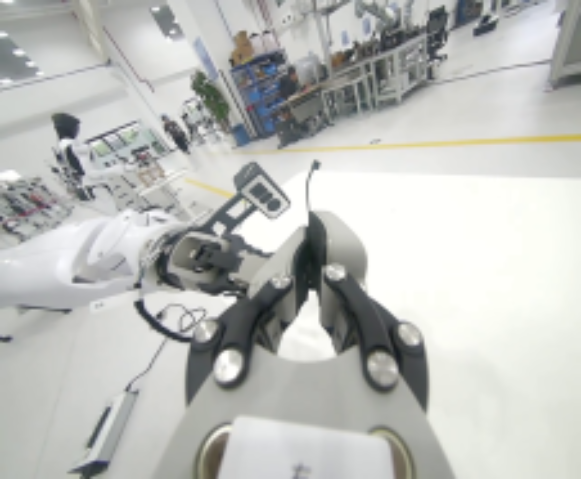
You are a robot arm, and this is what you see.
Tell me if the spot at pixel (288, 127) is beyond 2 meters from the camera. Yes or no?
Yes

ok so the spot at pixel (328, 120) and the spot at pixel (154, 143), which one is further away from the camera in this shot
The spot at pixel (154, 143) is more distant.

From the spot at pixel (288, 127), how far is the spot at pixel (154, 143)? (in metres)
They're about 4.40 meters apart.

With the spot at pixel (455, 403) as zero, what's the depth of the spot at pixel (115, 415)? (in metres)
Roughly 0.77 meters farther from the camera.

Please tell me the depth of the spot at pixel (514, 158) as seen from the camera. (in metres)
1.51 meters.

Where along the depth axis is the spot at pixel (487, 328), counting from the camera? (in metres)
Maybe 0.27 meters.

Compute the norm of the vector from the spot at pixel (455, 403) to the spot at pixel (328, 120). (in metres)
Roughly 4.28 meters in a straight line.

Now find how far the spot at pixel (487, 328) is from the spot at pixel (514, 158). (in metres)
About 1.90 meters, straight-line.

